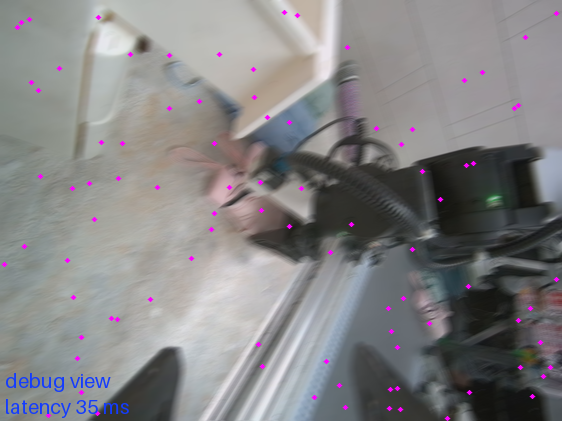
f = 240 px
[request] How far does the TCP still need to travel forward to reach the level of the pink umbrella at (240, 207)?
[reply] 242 mm
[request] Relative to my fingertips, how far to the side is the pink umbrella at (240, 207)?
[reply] 40 mm left
